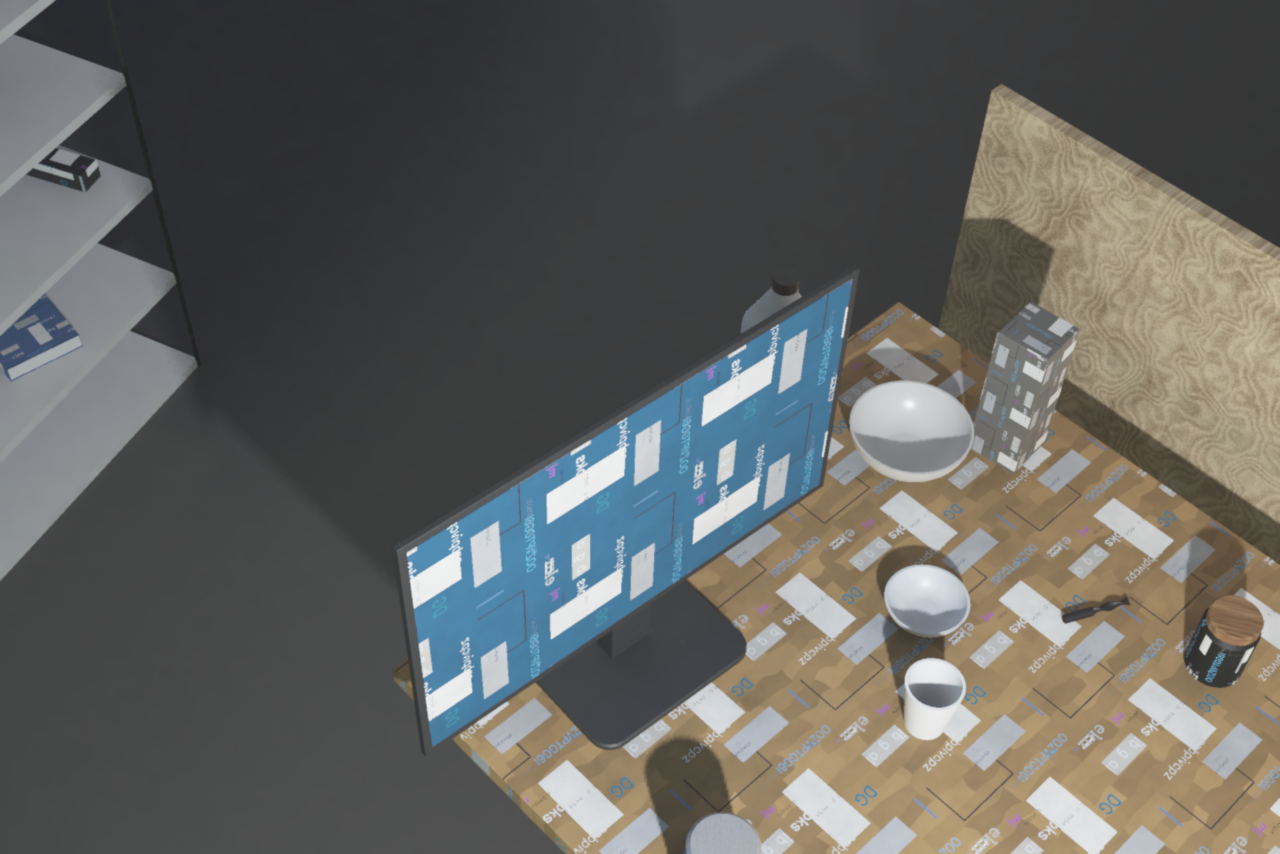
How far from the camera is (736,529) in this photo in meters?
1.895

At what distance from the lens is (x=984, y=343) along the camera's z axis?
7.981 feet

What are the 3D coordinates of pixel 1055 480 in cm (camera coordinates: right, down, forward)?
(51.6, 6.6, 210.8)

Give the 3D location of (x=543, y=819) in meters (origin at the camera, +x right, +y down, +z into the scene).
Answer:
(-0.102, 0.414, 1.789)

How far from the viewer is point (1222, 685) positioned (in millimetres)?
1904

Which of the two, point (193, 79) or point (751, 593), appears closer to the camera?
point (751, 593)

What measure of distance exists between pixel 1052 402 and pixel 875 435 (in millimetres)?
221

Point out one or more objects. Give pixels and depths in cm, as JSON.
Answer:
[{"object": "jar", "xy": [1224, 641], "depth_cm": 185.0}, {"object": "box", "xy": [1022, 386], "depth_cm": 200.8}]

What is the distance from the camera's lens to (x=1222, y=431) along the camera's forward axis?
7.137ft

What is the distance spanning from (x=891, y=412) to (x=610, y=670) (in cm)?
52.3

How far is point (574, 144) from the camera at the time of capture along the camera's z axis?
3.615 meters

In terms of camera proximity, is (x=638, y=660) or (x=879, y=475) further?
(x=879, y=475)

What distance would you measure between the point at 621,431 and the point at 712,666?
16.42 inches

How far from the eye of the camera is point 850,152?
11.876ft

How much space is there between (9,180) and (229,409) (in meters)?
0.705

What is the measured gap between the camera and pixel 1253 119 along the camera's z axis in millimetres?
3726

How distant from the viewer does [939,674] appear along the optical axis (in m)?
1.849

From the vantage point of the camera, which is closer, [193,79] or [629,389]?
[629,389]
